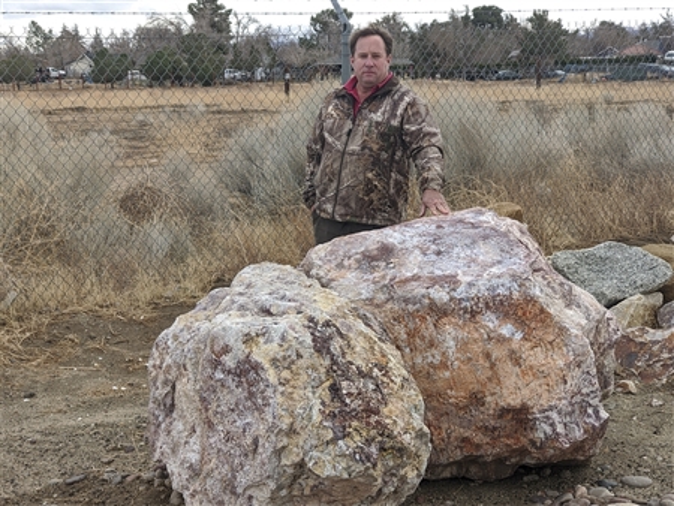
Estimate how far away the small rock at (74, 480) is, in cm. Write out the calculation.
Endpoints: (63, 482), (86, 476)
Actual size ≈ 9.9 cm
Apparent size = √((86 − 63)² + (482 − 476)²) = 24 px
Focal length ≈ 880 px
Distance from the camera = focal length × actual size / apparent size = 880 × 9.9 / 24 = 363.0 cm
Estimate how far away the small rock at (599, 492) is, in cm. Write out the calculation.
Endpoints: (588, 493), (612, 493)
Actual size ≈ 9.4 cm
Apparent size = 612 − 588 = 24 px
Distance from the camera = focal length × actual size / apparent size = 880 × 9.4 / 24 = 344.7 cm
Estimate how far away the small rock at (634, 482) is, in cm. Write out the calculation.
Endpoints: (621, 481), (652, 482)
Actual size ≈ 12.7 cm
Apparent size = √((652 − 621)² + (482 − 481)²) = 31 px
Distance from the camera = focal length × actual size / apparent size = 880 × 12.7 / 31 = 360.5 cm
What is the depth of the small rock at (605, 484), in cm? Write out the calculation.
Endpoints: (596, 483), (618, 484)
Actual size ≈ 8.9 cm
Apparent size = √((618 − 596)² + (484 − 483)²) = 22 px
Distance from the camera = focal length × actual size / apparent size = 880 × 8.9 / 22 = 356.0 cm
